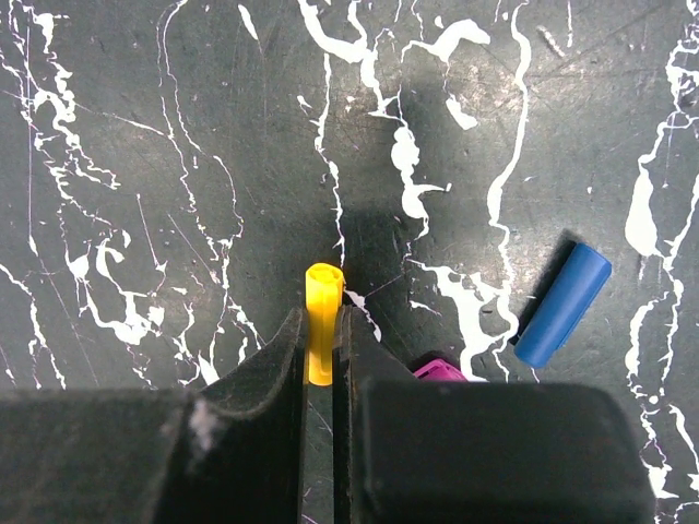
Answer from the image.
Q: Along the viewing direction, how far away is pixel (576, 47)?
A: 11.8 centimetres
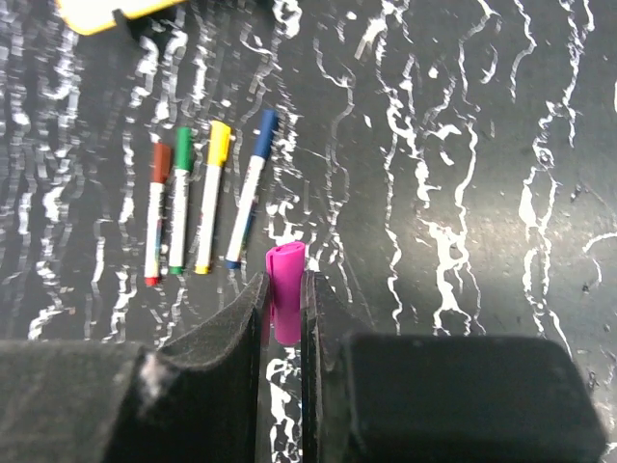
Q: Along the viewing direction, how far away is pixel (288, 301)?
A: 14.6 centimetres
